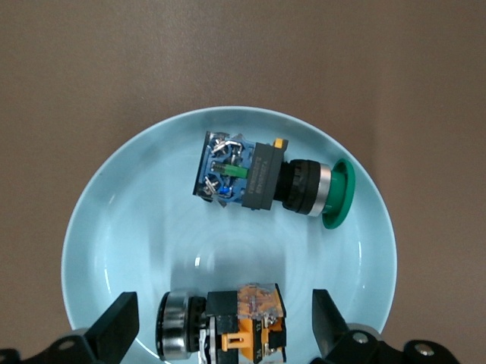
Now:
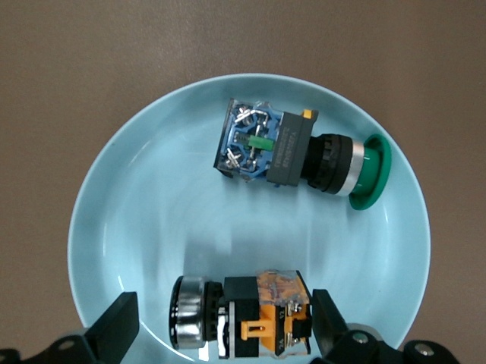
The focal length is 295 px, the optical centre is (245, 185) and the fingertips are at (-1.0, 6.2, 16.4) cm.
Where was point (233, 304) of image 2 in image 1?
[213, 319]
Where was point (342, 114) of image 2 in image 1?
[313, 141]
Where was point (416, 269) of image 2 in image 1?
[385, 279]
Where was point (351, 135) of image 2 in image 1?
[322, 160]
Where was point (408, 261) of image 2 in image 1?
[378, 272]
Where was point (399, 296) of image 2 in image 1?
[370, 304]
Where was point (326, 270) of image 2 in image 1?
[303, 283]
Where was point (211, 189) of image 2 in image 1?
[194, 210]
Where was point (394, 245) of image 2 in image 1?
[365, 258]
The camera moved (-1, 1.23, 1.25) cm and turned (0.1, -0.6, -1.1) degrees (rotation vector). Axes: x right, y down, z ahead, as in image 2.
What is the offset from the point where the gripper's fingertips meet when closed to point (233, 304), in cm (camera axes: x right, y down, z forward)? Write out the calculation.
Match in image 1: (213, 319)
Lens distortion: small
Without the rotation = (213, 319) rotated by (-0.1, 0.6, 1.1) degrees = (214, 319)
Parallax in x = 214 - 233 = -19 px
Pixels from centre = 214 - 245 = -31 px
Depth = (focal length * move right - pixels from centre * move ahead) / parallax = (295 * (-1) - (-31) * 1.25) / (-19) = (-295 - (-38.75)) / (-19) = -256.25 / (-19) = 13.5 cm
Right of the camera = (x - centre x) * depth / focal length = (233 - 245) * 13.5 / 295 = -0.5 cm
Down from the camera = (y - centre y) * depth / focal length = (304 - 185) * 13.5 / 295 = 5.4 cm
From the fingertips = (right, down, depth) - fingertips = (-0.5, 5.4, 13.5) - (-1.0, 6.2, 16.4) = (0.5, -0.8, -2.9) cm
Would closing now pinch that exact spot? maybe
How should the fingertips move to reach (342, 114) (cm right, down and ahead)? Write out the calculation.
Match in image 1: (313, 141)
Lens distortion: small
Without the rotation = (313, 141) rotated by (-0.1, 0.6, 1.1) degrees = (317, 143)
Parallax in y = 143 - 114 = 29 px
Pixels from centre = 143 - 185 = -42 px
Depth = (focal length * move down - pixels from centre * move ahead) / parallax = (295 * 1.23 - (-42) * 1.25) / 29 = (362.85 - (-52.5)) / 29 = 415.35 / 29 = 14.3 cm
Right of the camera = (x - centre x) * depth / focal length = (342 - 245) * 14.3 / 295 = 4.7 cm
Down from the camera = (y - centre y) * depth / focal length = (114 - 185) * 14.3 / 295 = -3.4 cm
From the fingertips = (right, down, depth) - fingertips = (4.7, -3.4, 14.3) - (-1.0, 6.2, 16.4) = (5.7, -9.6, -2.1) cm
Would closing now pinch that exact spot? no
